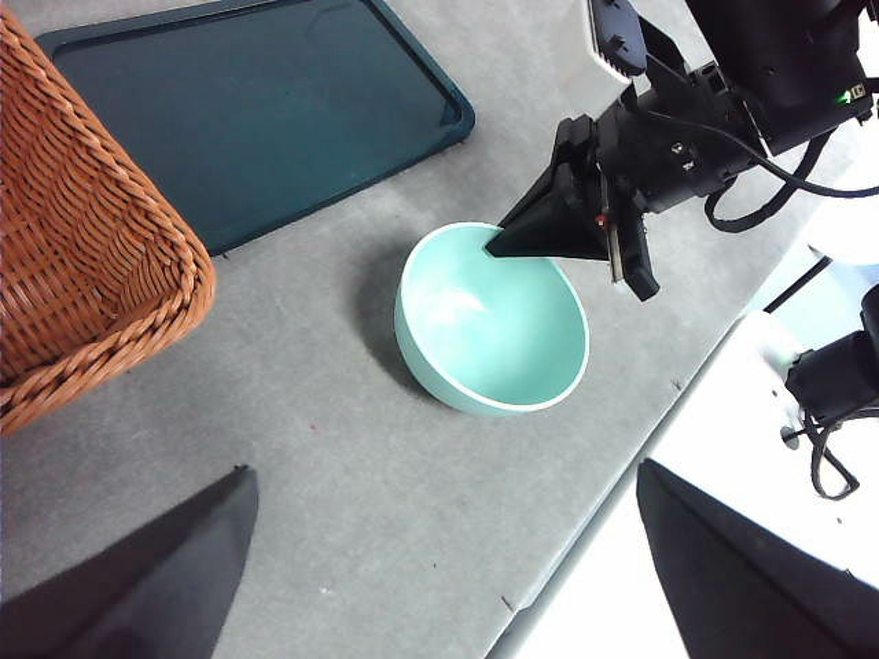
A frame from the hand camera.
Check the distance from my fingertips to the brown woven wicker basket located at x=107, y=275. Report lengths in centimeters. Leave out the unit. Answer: 25
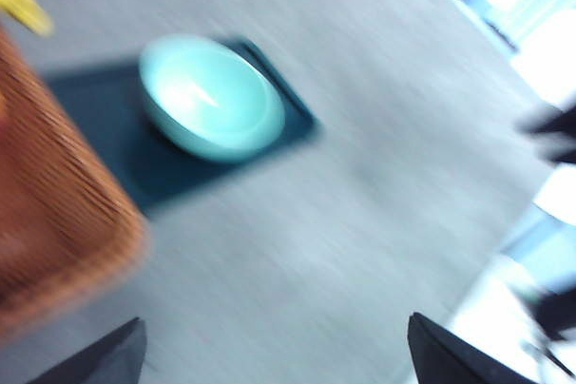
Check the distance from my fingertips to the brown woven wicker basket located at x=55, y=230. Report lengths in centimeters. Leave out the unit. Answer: 26
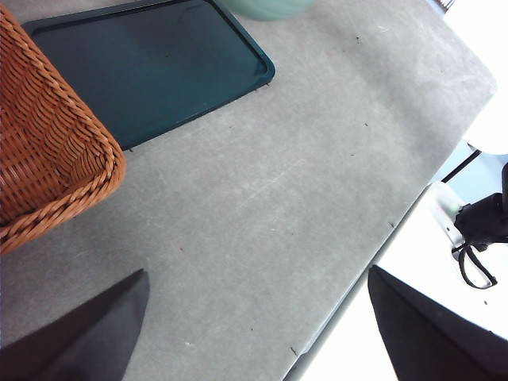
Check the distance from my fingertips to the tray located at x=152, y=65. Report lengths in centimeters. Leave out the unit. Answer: 36
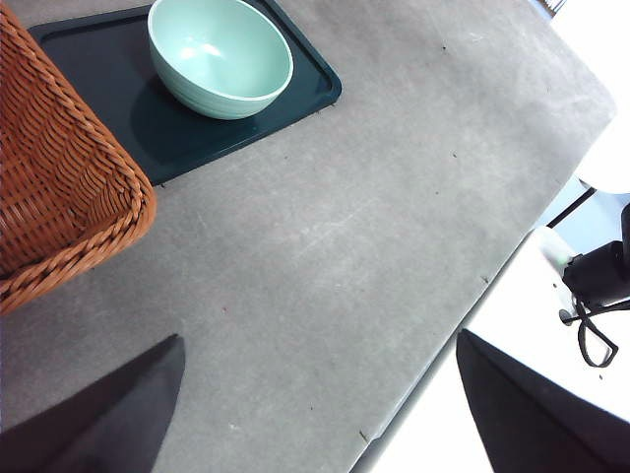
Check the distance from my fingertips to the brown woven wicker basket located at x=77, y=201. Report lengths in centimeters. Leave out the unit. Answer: 25
